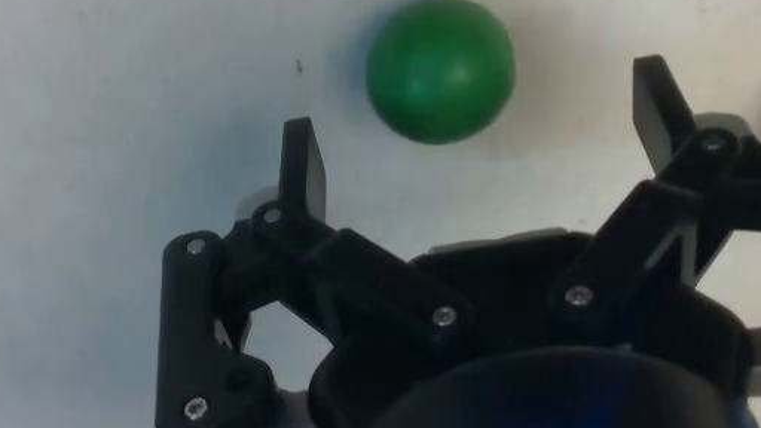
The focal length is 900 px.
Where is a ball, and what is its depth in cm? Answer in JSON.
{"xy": [442, 69], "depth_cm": 25.0}
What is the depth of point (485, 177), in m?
0.326
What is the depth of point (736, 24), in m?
0.285
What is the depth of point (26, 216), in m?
0.335
